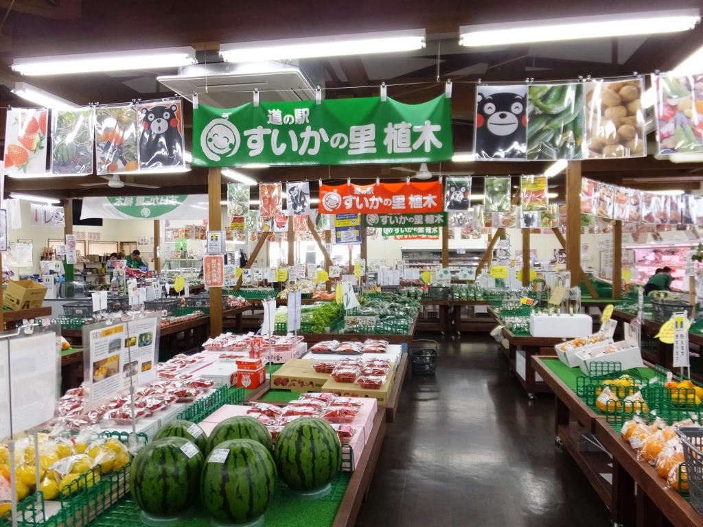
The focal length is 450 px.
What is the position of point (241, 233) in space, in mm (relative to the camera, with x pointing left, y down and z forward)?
(3695, -1008, 15133)

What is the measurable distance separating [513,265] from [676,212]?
4.70 m

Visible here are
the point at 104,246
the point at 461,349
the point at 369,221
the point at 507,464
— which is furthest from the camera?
the point at 104,246

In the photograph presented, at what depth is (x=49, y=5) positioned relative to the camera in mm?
3854

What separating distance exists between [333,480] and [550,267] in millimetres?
15135

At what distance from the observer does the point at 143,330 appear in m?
2.12

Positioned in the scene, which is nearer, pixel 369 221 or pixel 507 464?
pixel 507 464

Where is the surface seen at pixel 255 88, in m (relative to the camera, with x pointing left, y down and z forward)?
(0.94, -1.71, 4.40)

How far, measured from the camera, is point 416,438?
15.5 ft

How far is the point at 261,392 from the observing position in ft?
10.6

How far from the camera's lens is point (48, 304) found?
9.97 metres

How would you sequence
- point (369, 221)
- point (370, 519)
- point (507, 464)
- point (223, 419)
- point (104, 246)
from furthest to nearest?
point (104, 246), point (369, 221), point (507, 464), point (370, 519), point (223, 419)

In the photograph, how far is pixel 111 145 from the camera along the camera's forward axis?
206 inches

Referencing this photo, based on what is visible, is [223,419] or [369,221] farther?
[369,221]

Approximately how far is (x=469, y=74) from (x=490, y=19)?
2439mm

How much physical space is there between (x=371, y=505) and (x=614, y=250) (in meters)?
9.98

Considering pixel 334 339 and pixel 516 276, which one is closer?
pixel 334 339

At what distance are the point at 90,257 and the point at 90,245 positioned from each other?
1236mm

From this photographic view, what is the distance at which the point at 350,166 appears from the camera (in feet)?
33.2

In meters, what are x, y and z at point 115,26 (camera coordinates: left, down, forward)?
(2.17, -2.18, 4.12)

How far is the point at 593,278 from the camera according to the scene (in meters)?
12.7

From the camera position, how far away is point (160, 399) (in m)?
2.56

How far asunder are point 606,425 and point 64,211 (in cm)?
1520
